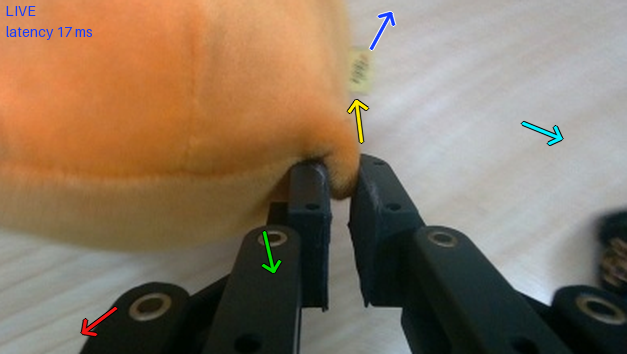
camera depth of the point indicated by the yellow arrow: 16.7 cm.
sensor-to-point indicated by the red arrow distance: 12.6 cm.
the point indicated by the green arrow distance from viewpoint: 6.3 cm.
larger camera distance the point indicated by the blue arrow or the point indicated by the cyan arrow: The point indicated by the blue arrow.
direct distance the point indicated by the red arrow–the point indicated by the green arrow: 10.8 cm.
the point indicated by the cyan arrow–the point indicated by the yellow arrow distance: 9.3 cm.
